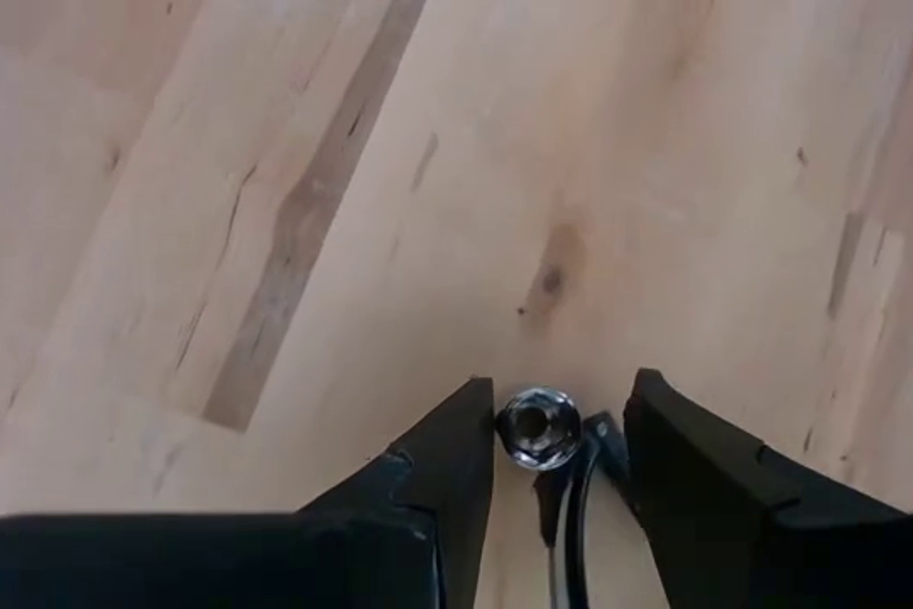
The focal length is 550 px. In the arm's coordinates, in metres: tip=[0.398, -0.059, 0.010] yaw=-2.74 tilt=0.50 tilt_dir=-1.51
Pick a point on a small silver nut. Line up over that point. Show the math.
Small silver nut: at (536, 422)
Where the gripper would land: (553, 404)
Gap right in the image: about -0.002 m
Gap up in the image: about -0.003 m
Image right, in the arm's axes = (cos(yaw), sin(yaw)) = (cos(-2.74), sin(-2.74)) = (-0.920, -0.391)
Image up, in the arm's axes = (-sin(yaw), cos(yaw)) = (0.391, -0.920)
Move = gap right * image right + gap up * image up = -0.002 * (-0.920, -0.391) + (-0.003) * (0.391, -0.920) = (0.001, 0.004) m
New position = tip + move = (0.398, -0.059) + (0.001, 0.004) = (0.399, -0.055) m
Length of the move = sqrt(0.001^2 + 0.004^2) = 0.004 m
Lined up before moving (within 0.02 m)? 0.004 < 0.02, so yes
